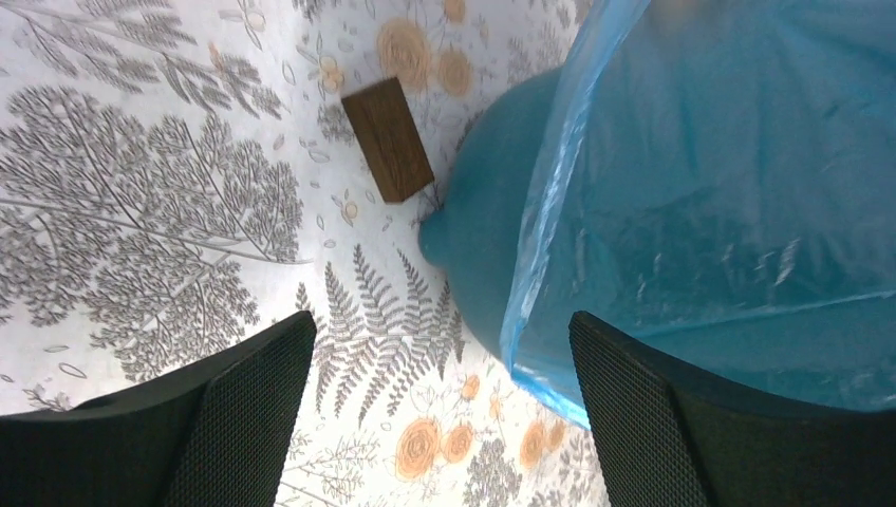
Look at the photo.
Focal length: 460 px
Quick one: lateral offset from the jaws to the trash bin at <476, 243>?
1.6 cm right
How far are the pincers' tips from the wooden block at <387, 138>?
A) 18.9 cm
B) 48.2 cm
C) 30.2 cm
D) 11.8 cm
D) 11.8 cm
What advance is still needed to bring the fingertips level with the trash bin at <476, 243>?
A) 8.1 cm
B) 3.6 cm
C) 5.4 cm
A) 8.1 cm
